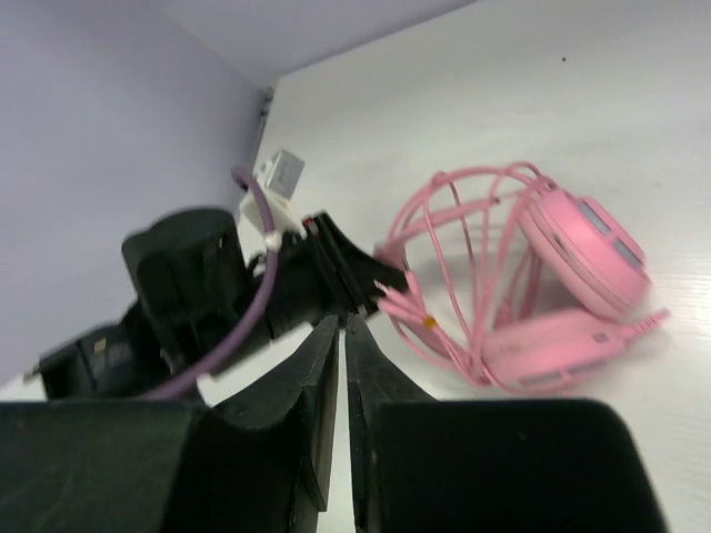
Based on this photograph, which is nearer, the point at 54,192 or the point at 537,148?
the point at 537,148

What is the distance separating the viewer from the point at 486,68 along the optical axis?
0.53m

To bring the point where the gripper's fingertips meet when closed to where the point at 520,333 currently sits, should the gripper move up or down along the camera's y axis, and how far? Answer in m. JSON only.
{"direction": "down", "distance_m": 0.026}

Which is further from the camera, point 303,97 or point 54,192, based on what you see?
point 303,97

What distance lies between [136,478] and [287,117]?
0.78 meters

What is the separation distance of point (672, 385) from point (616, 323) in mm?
87

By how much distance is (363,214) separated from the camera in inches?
22.75

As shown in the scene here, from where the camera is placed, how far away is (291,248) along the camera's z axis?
360mm

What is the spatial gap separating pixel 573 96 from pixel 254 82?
0.61 m

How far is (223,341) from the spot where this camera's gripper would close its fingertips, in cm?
17.8

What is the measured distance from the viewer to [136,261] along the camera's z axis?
0.26 metres

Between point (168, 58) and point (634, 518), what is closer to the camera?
point (634, 518)

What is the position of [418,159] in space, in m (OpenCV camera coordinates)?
(0.076, -0.138, 0.549)

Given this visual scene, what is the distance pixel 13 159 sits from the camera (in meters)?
0.57

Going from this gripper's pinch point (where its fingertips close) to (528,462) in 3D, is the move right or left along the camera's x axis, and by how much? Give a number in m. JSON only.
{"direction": "right", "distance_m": 0.017}

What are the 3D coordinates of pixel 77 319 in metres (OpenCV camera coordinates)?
(-0.403, 0.071, 0.624)

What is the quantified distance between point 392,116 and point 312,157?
0.15 meters

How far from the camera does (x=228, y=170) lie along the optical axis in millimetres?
813

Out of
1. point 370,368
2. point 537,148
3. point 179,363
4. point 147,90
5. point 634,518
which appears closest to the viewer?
point 634,518

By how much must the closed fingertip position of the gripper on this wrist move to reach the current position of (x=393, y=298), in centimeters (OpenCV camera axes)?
(3.8, 0.6, 24.9)

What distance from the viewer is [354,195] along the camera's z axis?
599mm

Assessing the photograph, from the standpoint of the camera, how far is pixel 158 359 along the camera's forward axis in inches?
11.39

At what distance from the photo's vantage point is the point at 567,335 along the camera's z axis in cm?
29.3

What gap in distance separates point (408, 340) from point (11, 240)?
0.53m

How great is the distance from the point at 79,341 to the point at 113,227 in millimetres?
424

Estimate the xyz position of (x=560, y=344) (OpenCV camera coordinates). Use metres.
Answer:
(0.136, 0.050, 0.293)

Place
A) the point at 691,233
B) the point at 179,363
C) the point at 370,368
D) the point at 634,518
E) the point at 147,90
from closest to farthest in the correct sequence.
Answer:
the point at 634,518, the point at 370,368, the point at 179,363, the point at 691,233, the point at 147,90
